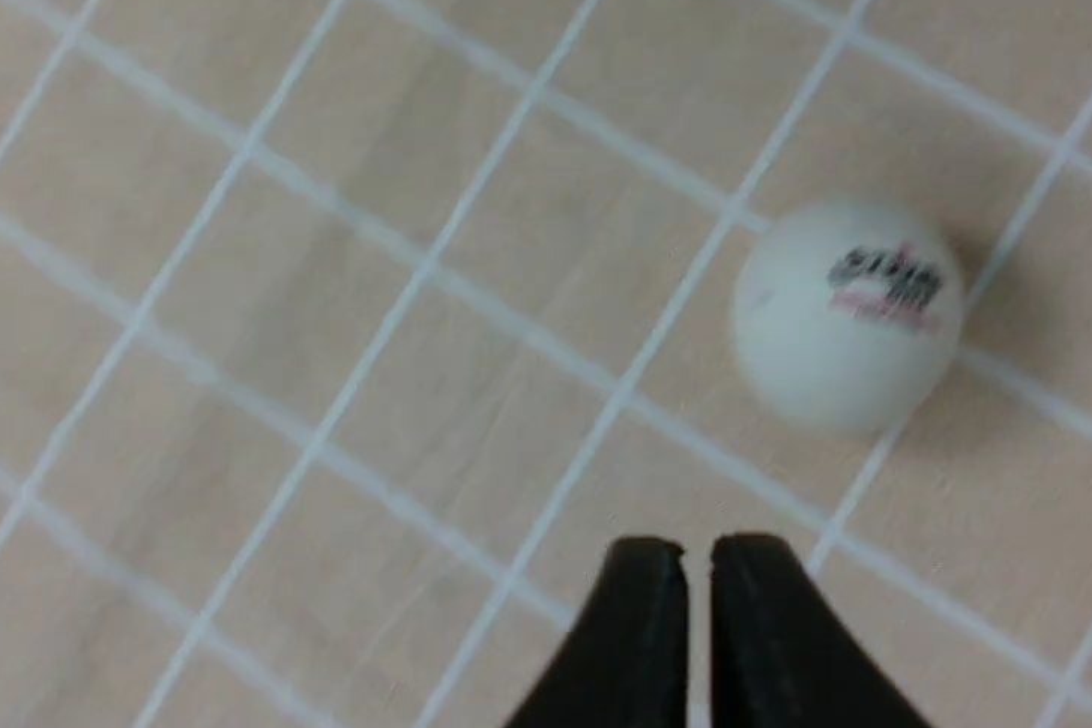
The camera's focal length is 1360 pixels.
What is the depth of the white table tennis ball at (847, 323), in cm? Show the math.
Real span ≈ 3.9 cm
Opposite edges: (847, 201), (847, 434)
Span in pixels = 434 − 201 = 233 px
Depth = focal length × real span / span in pixels = 1360 × 3.9 / 233 = 22.8 cm
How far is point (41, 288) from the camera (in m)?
0.286
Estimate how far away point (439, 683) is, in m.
0.260
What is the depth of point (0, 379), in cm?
28.4
